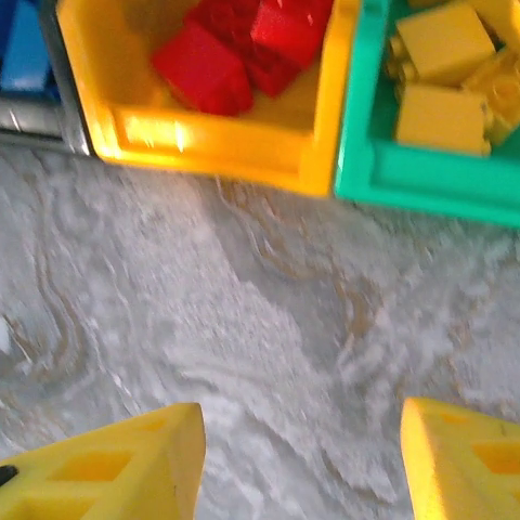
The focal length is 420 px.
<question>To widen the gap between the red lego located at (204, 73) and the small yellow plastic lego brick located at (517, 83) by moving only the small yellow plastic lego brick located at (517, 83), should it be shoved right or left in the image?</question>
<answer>right</answer>
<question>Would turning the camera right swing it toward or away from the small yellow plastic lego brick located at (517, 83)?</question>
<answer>toward</answer>
